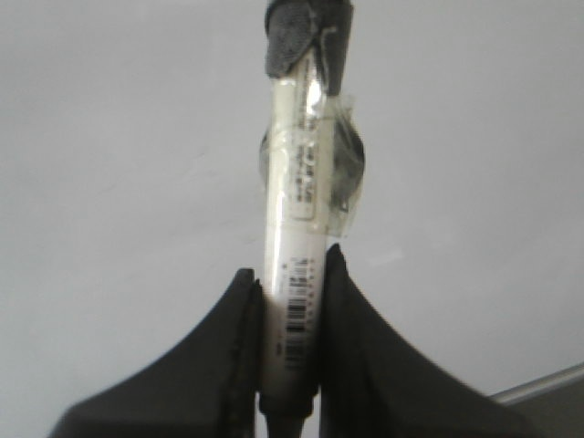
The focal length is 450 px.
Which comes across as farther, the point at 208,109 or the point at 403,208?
the point at 403,208

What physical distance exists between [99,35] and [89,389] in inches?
9.01

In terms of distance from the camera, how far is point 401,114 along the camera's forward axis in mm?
277

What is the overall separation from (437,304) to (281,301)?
0.261m

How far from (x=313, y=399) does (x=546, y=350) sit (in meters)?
0.346

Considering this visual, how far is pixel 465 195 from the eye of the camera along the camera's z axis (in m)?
0.306

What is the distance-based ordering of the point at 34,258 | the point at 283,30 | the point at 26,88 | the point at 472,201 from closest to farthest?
the point at 283,30 < the point at 26,88 < the point at 34,258 < the point at 472,201

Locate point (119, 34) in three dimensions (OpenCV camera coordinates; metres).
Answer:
(-0.092, -0.087, 0.239)

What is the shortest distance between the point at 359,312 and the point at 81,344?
0.263 meters

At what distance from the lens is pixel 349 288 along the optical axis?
103 mm

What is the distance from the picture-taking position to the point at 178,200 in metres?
0.273

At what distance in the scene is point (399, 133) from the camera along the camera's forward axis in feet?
0.924

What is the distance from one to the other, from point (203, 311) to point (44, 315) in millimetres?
99

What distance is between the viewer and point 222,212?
0.281 meters

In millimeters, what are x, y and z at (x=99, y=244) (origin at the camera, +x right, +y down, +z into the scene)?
(-118, 28, 274)

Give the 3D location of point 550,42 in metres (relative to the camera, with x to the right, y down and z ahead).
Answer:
(0.161, -0.097, 0.281)

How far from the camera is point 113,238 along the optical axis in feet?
0.901

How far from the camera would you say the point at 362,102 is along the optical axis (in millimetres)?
271

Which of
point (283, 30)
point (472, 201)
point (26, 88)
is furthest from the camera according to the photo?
point (472, 201)

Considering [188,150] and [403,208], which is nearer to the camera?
[188,150]

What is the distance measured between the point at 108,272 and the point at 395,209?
189mm

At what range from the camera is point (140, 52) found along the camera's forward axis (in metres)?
0.243

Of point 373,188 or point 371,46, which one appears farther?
point 373,188
